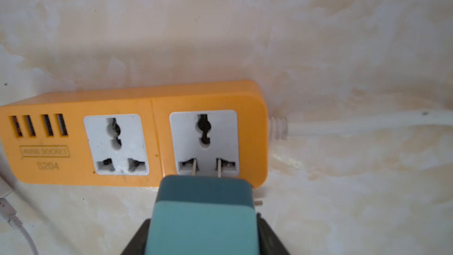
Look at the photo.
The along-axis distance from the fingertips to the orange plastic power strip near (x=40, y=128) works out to 37 millimeters.
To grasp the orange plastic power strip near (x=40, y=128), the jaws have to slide left.
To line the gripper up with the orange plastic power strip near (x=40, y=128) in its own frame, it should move 91 millimeters to the left and 29 millimeters up.
